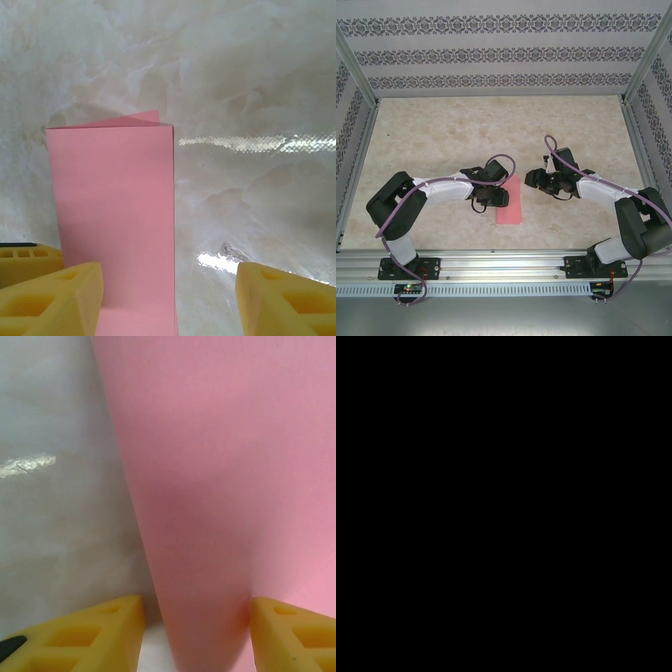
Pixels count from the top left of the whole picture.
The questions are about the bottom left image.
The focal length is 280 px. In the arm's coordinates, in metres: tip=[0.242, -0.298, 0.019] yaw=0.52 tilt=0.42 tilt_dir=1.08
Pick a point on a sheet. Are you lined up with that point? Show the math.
Sheet: at (241, 463)
Where the gripper would land: (193, 604)
Error right in the image ≈ 0.016 m
Error up in the image ≈ 0.048 m
Image right, in the arm's axes = (cos(yaw), sin(yaw)) = (cos(0.52), sin(0.52)) = (0.868, 0.497)
Image up, in the arm's axes = (-sin(yaw), cos(yaw)) = (-0.497, 0.868)
Move = error right · image right + error up · image up = 0.016 · (0.868, 0.497) + 0.048 · (-0.497, 0.868) = (-0.010, 0.050) m
Goal = tip + move = (0.242, -0.298) + (-0.010, 0.050) = (0.232, -0.248) m
Length of the move = √((-0.010)² + 0.050²) = 0.051 m
Lined up (within 0.02 m)? 0.051 ≥ 0.02, so no
